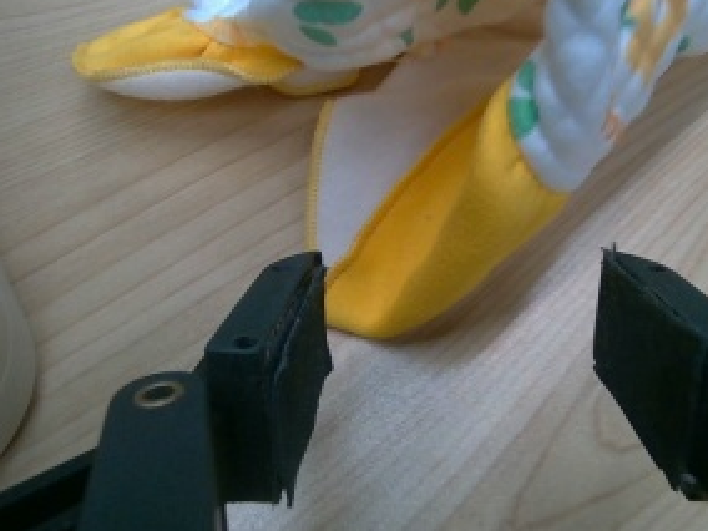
In terms of distance to the camera, which is greater: the spot at pixel (115, 165) or the spot at pixel (626, 332)? Return JSON.
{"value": "spot at pixel (115, 165)"}
What is the depth separation between the spot at pixel (626, 175) and the spot at pixel (133, 16), the farther of the two (metres)? Return JSON.
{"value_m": 0.041}
Find the distance between the spot at pixel (133, 16) and the spot at pixel (539, 108). I need it in metres. Return JSON.
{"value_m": 0.159}
Give me the difference in range between the spot at pixel (539, 108) and the spot at pixel (285, 474), the first being farther. I need it in metres. Return JSON.
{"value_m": 0.028}
At what distance from the camera does the spot at pixel (233, 482) appear (metres)? Return JSON.
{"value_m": 0.075}
